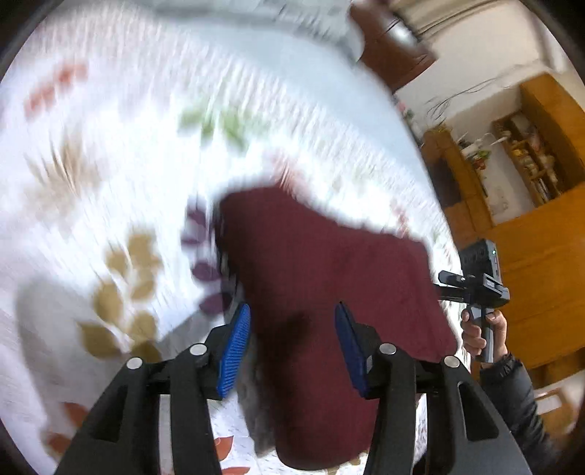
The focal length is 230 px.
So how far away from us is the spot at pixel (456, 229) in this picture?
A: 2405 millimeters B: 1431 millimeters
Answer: B
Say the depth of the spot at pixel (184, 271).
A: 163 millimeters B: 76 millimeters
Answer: A
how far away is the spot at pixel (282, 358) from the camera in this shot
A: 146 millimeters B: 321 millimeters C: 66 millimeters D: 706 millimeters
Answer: A
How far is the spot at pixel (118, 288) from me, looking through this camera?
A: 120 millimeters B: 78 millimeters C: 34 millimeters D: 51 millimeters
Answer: A
